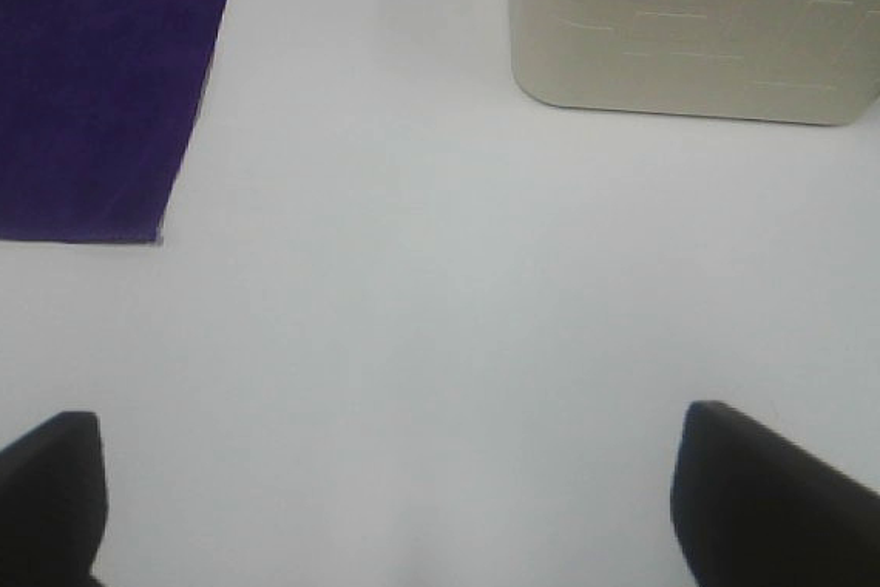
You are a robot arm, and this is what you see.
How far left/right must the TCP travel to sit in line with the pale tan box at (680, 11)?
Right 6 in.
